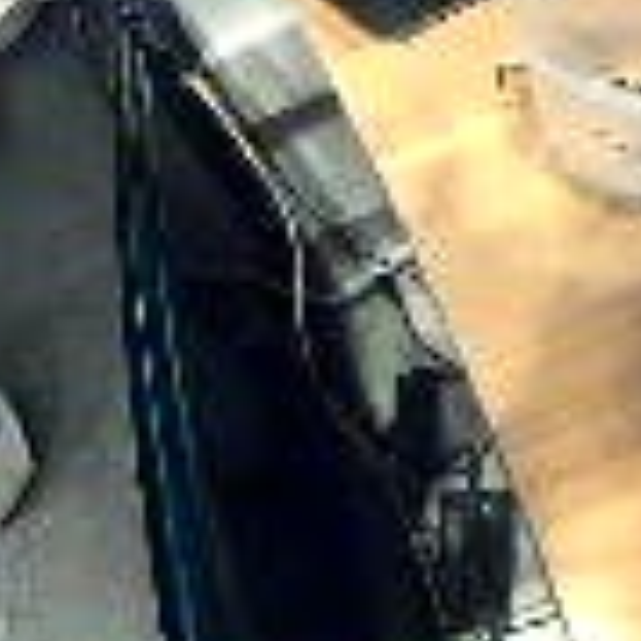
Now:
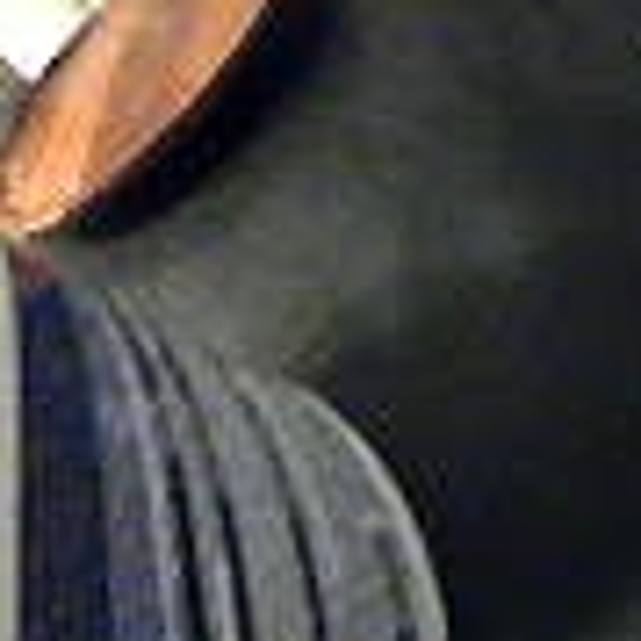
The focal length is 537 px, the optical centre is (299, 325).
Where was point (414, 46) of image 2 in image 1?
[11, 159]
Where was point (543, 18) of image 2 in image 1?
[64, 138]
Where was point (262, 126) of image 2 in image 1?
out of view
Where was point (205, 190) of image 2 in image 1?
out of view
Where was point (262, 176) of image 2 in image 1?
out of view
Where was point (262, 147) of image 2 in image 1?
out of view
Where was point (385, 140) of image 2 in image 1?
out of view
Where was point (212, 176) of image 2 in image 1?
out of view
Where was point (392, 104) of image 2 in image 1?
out of view
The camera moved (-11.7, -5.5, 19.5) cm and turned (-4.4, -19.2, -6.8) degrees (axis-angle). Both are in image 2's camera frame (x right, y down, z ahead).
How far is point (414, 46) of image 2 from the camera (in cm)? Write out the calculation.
In image 1: (11, 159)
Lens distortion: too large to triangulate
Depth ~ 20.8 cm
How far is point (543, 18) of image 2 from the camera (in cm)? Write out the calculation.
In image 1: (64, 138)
Lens distortion: too large to triangulate
Depth ~ 17.5 cm
